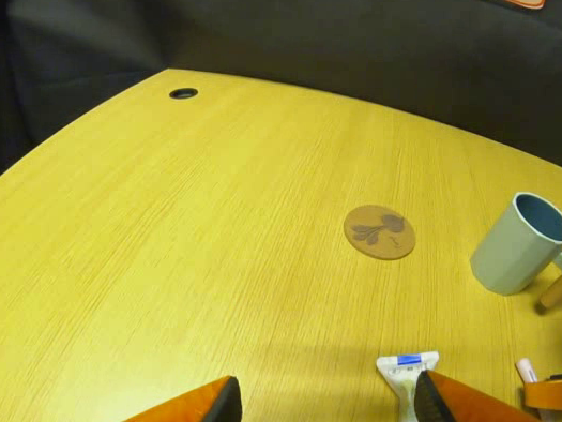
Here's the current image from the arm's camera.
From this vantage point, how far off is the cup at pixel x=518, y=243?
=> 265 millimetres
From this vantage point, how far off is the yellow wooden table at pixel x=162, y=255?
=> 320 millimetres
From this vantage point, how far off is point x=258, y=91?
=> 624 millimetres
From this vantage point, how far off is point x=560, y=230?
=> 262 millimetres
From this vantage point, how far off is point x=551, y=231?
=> 275 millimetres
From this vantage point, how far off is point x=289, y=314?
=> 283 millimetres
